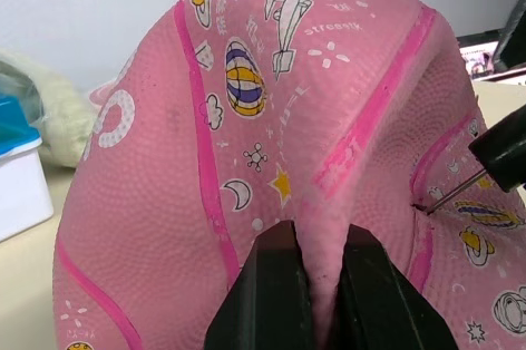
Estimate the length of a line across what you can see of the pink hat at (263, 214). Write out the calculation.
Real size ≈ 14.1 cm
Edge pixels: (63, 218), (524, 210)
Size in pixels = √((524 − 63)² + (218 − 210)²) = 461 px
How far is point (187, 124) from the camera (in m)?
0.125
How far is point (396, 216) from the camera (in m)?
0.111
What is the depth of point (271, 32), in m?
0.096
